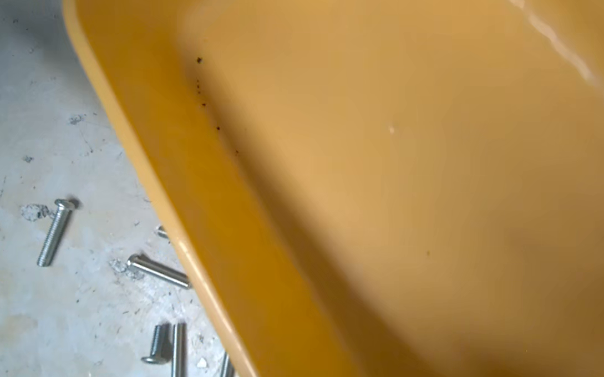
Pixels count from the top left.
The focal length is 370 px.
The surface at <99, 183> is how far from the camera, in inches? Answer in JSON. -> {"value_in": 7.2}
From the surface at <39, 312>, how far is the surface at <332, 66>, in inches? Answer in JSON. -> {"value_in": 7.2}
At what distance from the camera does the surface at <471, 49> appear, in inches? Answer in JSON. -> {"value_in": 6.7}
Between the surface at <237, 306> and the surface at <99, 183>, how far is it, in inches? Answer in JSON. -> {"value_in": 4.9}
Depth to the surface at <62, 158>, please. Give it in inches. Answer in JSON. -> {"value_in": 7.5}
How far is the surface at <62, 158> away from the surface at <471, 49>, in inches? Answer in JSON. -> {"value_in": 8.0}
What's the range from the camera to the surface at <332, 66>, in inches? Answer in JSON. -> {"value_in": 7.0}
